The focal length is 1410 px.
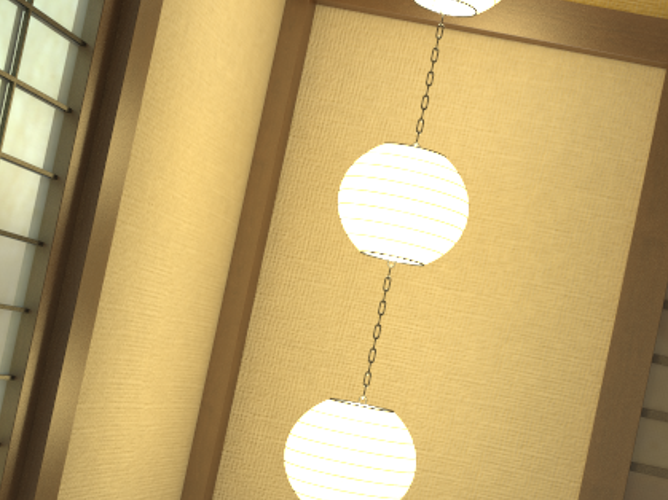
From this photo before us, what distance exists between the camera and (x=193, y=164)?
4.07 metres

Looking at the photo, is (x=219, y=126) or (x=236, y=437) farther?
(x=236, y=437)

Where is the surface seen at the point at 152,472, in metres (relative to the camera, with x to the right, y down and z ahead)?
(-0.53, 0.66, 4.21)

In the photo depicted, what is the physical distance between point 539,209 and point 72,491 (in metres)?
1.76

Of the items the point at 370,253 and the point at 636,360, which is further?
the point at 636,360

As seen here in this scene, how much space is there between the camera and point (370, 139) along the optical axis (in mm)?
4653

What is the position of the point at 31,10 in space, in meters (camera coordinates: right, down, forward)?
(-0.60, -0.47, 2.96)

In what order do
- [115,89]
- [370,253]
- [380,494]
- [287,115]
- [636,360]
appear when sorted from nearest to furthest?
[115,89] → [380,494] → [370,253] → [636,360] → [287,115]

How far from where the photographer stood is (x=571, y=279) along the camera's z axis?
176 inches

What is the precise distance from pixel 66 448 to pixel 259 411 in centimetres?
129

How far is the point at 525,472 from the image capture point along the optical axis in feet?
14.5

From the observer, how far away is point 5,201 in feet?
9.91

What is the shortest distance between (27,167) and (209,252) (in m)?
1.33

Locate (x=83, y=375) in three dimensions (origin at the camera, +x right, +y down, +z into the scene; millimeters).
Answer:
(-585, 298, 3412)

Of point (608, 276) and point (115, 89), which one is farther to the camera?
point (608, 276)

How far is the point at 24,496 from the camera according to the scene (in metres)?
3.26

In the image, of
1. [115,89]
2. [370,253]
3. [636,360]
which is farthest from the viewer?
[636,360]

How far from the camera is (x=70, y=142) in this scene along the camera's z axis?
323 centimetres

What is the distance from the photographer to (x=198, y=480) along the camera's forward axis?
4534 mm

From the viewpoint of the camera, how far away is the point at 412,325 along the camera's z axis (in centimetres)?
456

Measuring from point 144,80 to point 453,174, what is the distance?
2.88ft

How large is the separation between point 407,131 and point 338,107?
9.5 inches

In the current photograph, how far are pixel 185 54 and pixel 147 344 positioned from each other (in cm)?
79
